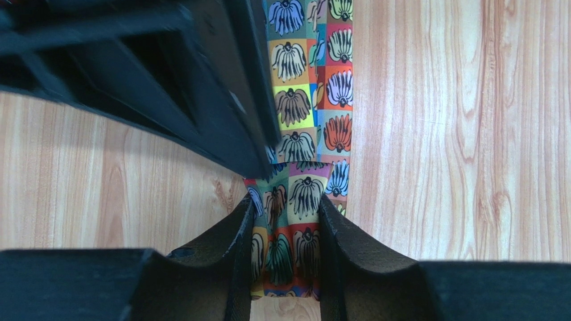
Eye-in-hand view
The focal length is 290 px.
How far is the fabric seen at 308,23 from the end effector fingertips?
0.085 m
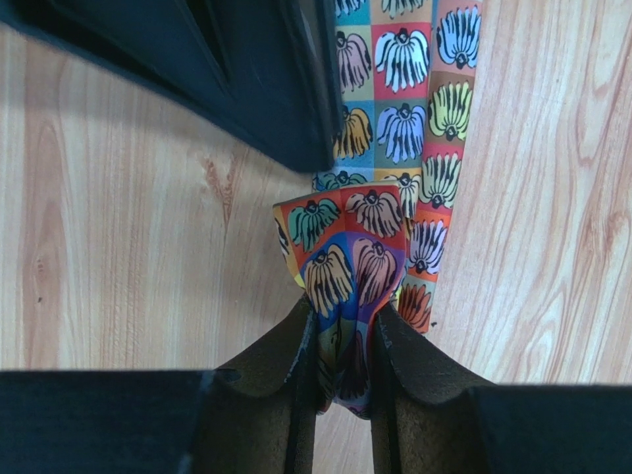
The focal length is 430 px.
How far is the fabric seen at 408,40 from the end effector fingertips?
0.086 m
